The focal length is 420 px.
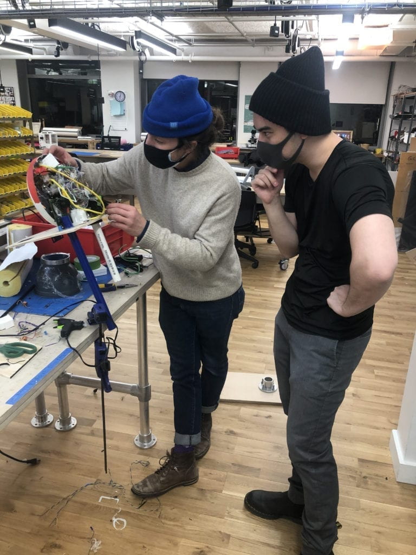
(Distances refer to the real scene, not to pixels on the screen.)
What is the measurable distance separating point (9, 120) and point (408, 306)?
12.7 ft

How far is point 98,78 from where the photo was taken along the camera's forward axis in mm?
9453

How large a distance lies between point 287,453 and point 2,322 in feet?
4.48

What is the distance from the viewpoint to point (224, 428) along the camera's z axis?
2.06 meters

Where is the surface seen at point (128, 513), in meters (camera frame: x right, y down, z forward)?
(-0.30, 0.89, 1.59)

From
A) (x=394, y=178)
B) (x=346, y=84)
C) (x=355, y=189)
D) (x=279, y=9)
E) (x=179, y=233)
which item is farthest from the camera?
(x=346, y=84)

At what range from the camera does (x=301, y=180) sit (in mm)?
1162

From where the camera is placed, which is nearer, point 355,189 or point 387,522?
point 355,189

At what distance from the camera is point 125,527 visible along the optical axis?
5.04 feet

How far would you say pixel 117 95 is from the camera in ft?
30.4

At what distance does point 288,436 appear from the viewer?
4.08 feet

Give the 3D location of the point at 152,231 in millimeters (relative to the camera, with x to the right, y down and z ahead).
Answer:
(-167, -138, 1263)

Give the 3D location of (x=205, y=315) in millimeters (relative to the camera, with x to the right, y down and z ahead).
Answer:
(-9, 137, 1522)

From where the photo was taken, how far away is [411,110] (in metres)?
7.04

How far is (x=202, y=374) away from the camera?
69.5 inches

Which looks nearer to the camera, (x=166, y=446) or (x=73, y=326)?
(x=73, y=326)

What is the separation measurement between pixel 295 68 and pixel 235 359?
1.94 metres

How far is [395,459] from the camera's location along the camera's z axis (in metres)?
1.82

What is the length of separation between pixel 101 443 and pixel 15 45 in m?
8.03

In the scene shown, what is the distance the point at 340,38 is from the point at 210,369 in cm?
480

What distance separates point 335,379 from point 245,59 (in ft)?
28.4

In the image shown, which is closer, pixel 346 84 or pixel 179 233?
pixel 179 233

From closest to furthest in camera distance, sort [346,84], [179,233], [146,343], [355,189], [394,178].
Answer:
[355,189], [179,233], [146,343], [394,178], [346,84]
